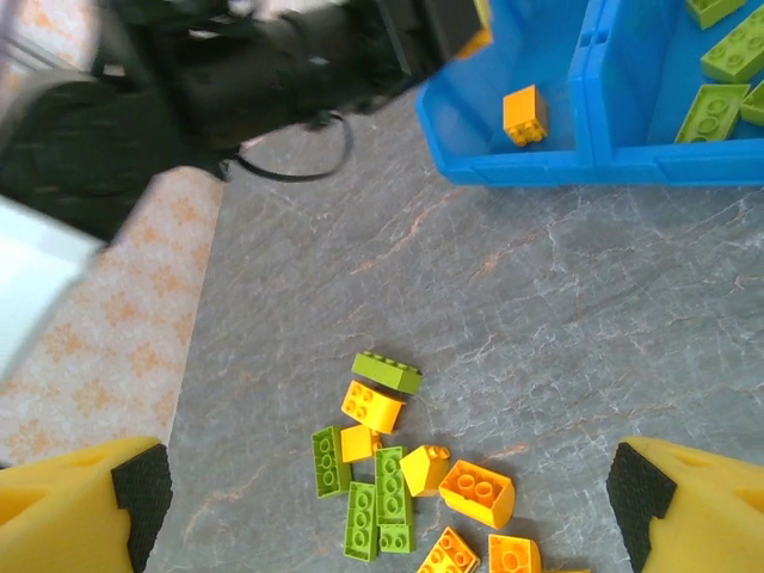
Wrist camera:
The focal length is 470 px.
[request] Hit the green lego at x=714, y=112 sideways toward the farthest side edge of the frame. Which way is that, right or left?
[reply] Left
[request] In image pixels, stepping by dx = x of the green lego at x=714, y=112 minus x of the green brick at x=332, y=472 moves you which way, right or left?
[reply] Right
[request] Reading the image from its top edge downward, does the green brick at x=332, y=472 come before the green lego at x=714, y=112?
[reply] No
